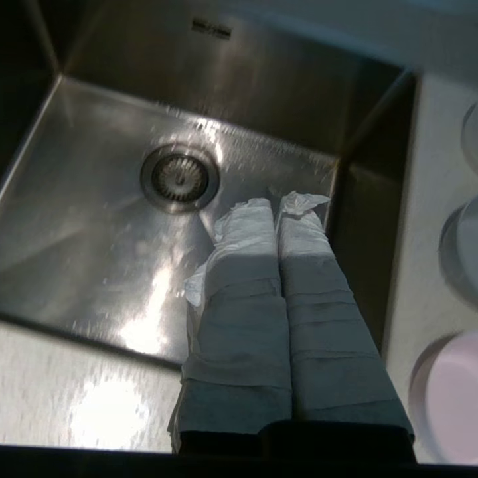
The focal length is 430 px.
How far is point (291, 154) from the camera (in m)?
0.654
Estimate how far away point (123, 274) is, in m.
0.563
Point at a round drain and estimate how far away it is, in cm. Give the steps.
Pixel: (180, 180)
Endpoints: (141, 178), (218, 178)
Size in the image = 218 - 141 = 77 px
Actual size ≈ 11.2 cm
Depth = focal length × actual size / size in the image = 430 × 11.2 / 77 = 62.5 cm
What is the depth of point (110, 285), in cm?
55.6
